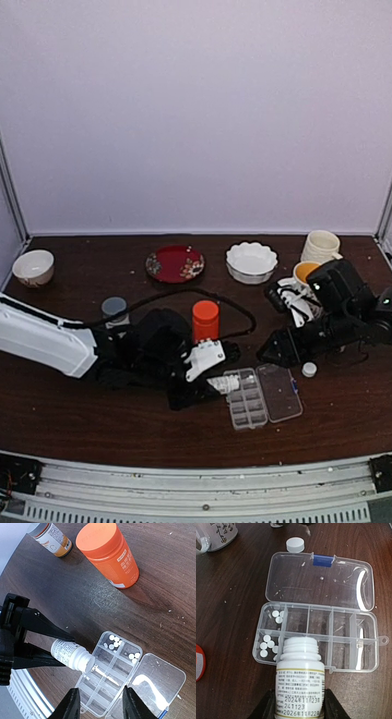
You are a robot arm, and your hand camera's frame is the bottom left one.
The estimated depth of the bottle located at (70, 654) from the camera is 0.17 m.
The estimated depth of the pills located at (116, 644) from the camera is 0.20 m.
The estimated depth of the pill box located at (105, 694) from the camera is 0.20 m.
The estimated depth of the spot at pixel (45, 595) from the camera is 0.31 m.
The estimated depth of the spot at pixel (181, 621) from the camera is 0.17 m.
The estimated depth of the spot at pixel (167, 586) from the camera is 0.19 m.
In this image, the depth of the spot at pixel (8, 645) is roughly 0.08 m.
